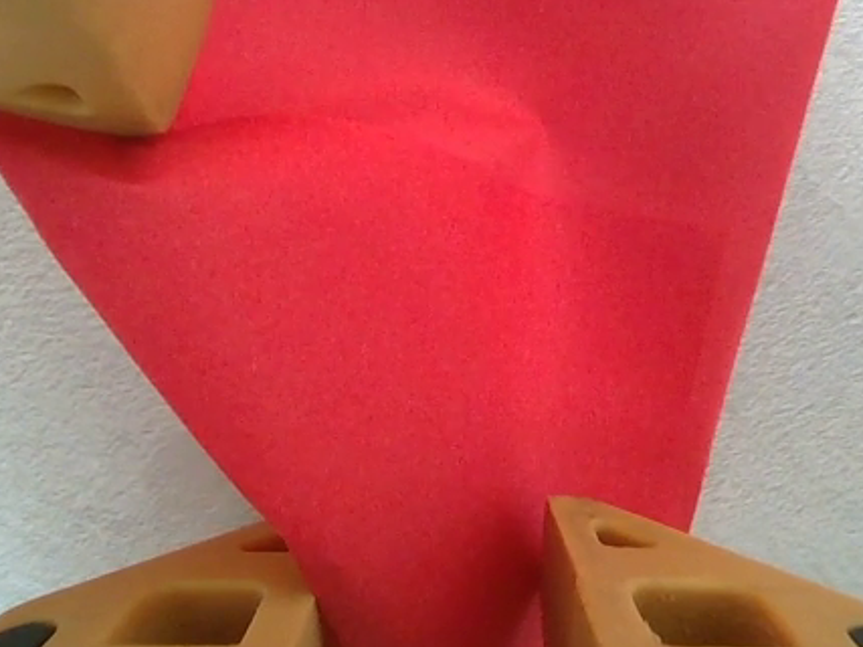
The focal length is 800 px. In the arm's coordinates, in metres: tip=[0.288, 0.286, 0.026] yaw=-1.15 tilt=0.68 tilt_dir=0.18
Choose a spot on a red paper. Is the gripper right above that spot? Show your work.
Red paper: pixel (431, 263)
Going straight down, the gripper lands at: (451, 537)
Error right in the picture ≈ -0.004 m
Error up in the picture ≈ 0.031 m
Picture right, in the arm's axes = (cos(yaw), sin(yaw)) = (cos(-1.15), sin(-1.15)) = (0.408, -0.913)
Picture up, in the arm's axes = (-sin(yaw), cos(yaw)) = (0.913, 0.408)
Move = error right · picture right + error up · picture up = -0.004 · (0.408, -0.913) + 0.031 · (0.913, 0.408) = (0.027, 0.016) m
Target = tip + move = (0.288, 0.286) + (0.027, 0.016) = (0.315, 0.302) m
Distance to move = √(0.027² + 0.016²) = 0.031 m
Lined up (within 0.02 m)? 0.031 ≥ 0.02, so no
